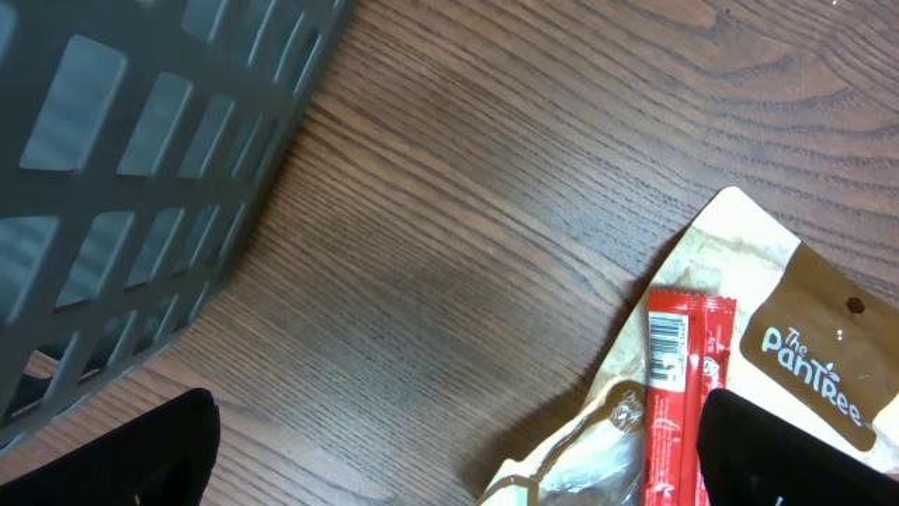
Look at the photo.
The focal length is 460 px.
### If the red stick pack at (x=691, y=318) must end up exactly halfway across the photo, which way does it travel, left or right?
left

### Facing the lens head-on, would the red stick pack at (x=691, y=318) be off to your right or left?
left

